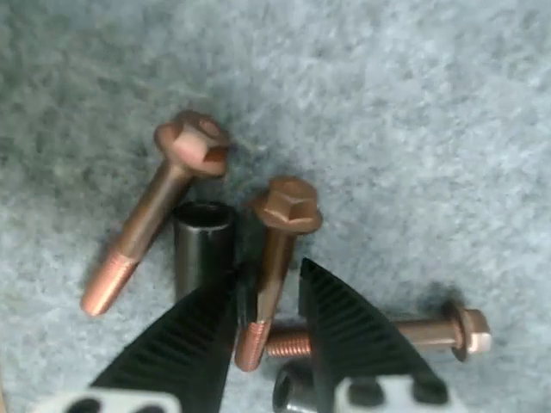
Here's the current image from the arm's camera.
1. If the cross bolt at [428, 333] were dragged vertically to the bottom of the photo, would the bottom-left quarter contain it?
No.
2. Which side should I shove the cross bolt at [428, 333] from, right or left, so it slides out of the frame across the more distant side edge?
Right.
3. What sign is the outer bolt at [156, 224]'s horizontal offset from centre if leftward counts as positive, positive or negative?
Positive.
